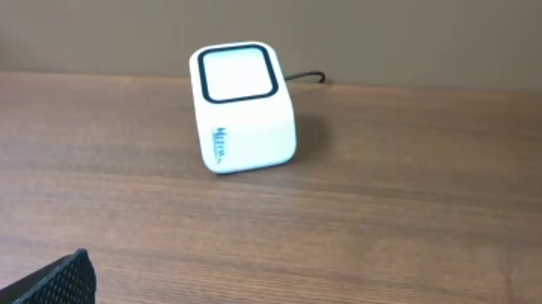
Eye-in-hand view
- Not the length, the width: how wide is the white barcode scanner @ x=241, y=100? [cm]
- 8.6cm
